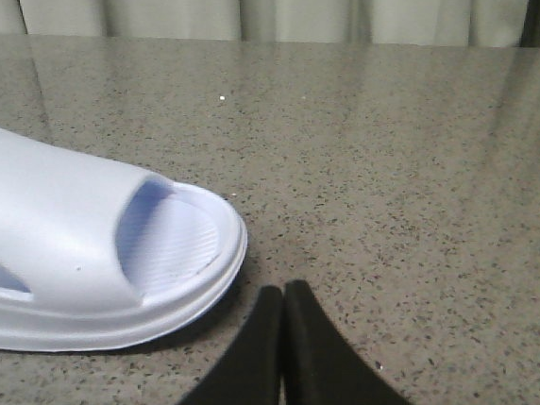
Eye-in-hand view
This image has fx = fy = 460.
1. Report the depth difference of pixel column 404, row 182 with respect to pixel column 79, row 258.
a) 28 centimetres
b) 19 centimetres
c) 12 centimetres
c
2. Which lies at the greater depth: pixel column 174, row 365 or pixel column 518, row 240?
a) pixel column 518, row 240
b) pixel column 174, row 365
a
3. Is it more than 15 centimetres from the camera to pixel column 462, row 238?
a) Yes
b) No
a
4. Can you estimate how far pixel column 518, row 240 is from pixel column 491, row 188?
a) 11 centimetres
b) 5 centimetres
b
